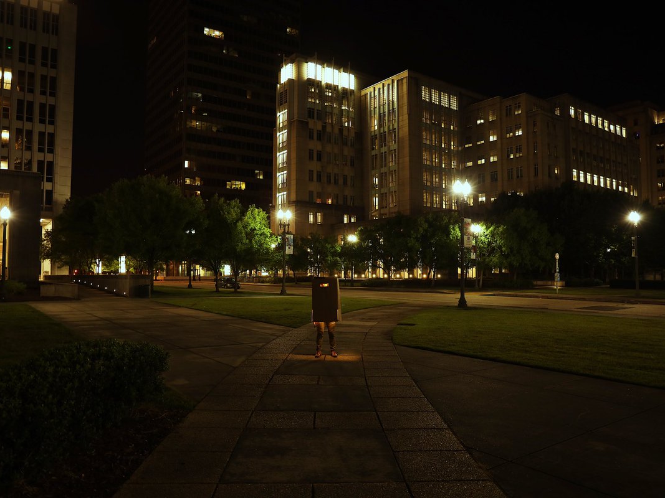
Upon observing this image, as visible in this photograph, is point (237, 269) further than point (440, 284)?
No

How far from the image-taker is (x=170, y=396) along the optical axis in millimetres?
7201

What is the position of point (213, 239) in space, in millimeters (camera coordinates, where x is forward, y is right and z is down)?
(50890, -13013, -987)

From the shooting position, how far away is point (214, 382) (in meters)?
8.48

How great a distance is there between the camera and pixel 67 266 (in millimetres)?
73983

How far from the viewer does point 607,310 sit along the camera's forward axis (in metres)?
25.5

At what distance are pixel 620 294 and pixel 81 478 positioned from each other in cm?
4712

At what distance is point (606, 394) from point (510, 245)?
52705mm

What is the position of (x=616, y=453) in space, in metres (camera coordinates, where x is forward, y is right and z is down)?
(5.09, 3.13, 2.26)

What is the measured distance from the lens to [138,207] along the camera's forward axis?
40.2m

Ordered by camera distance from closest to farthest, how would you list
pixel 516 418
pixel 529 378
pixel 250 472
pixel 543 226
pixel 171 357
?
pixel 250 472 → pixel 516 418 → pixel 529 378 → pixel 171 357 → pixel 543 226

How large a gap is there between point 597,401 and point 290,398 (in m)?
4.83

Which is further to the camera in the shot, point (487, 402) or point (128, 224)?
point (128, 224)

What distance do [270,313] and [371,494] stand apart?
18.4 m

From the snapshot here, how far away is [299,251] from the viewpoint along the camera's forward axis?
260 ft

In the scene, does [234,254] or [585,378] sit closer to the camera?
[585,378]

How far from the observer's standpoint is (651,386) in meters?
8.12

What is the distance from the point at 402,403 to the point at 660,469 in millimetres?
3350

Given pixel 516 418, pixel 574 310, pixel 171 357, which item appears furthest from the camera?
pixel 574 310

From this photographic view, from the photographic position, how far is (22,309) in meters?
23.5

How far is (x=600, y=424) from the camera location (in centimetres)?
612

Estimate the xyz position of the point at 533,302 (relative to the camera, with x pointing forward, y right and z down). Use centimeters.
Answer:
(3310, 1440, 387)

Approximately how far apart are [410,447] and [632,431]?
2947 mm
